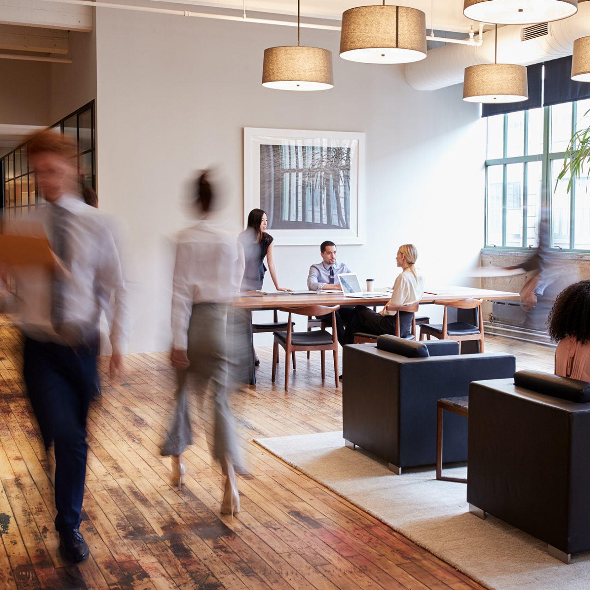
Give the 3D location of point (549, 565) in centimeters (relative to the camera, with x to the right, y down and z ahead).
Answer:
(108, 115, 331)

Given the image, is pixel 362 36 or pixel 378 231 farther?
pixel 378 231

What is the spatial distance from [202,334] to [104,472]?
1391mm

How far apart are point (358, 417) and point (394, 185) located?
593 centimetres

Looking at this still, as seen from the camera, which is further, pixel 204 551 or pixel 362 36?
pixel 362 36

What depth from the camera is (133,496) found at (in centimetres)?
423

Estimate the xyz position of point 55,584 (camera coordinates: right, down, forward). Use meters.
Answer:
(-0.97, 1.17, 3.17)

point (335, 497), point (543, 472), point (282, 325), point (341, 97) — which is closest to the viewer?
point (543, 472)

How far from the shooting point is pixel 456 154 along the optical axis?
1075 centimetres

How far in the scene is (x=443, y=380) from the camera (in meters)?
4.55

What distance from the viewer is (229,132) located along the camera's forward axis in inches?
366

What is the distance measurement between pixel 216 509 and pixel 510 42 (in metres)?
6.68

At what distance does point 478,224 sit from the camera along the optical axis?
432 inches

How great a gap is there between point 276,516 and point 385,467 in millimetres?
988

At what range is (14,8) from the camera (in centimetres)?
876

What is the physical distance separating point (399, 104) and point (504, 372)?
6.33m

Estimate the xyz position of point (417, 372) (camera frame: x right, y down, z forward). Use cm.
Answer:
(70, 44, 446)

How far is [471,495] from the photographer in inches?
154

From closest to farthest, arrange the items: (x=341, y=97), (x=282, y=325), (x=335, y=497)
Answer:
1. (x=335, y=497)
2. (x=282, y=325)
3. (x=341, y=97)

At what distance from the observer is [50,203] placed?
3.21m

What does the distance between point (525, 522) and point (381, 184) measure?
23.7 feet

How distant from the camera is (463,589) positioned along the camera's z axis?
10.2 feet

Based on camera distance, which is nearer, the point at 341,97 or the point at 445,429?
the point at 445,429
